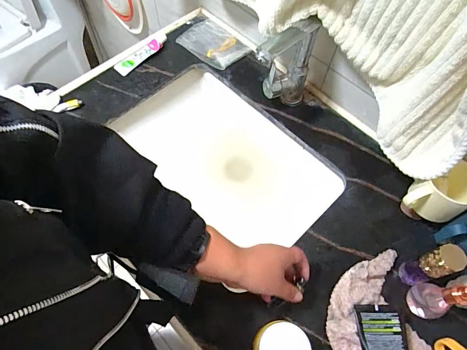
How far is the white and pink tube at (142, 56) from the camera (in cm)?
73.8
